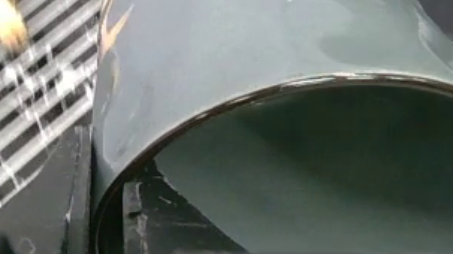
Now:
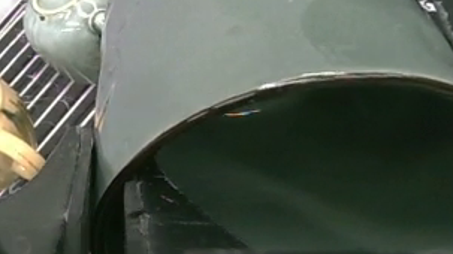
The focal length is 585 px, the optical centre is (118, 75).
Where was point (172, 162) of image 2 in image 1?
moved
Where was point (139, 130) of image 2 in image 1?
moved
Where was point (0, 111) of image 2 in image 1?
out of view
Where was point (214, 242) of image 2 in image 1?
on the gripper
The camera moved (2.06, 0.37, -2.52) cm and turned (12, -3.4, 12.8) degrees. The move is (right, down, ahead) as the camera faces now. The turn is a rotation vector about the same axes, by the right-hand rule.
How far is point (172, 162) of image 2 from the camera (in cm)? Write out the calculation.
Match in image 1: it moved, so can't triangulate
Estimated depth ≈ 16.3 cm
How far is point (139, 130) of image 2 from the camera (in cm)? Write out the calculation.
Match in image 1: it moved, so can't triangulate
Estimated depth ≈ 10.7 cm
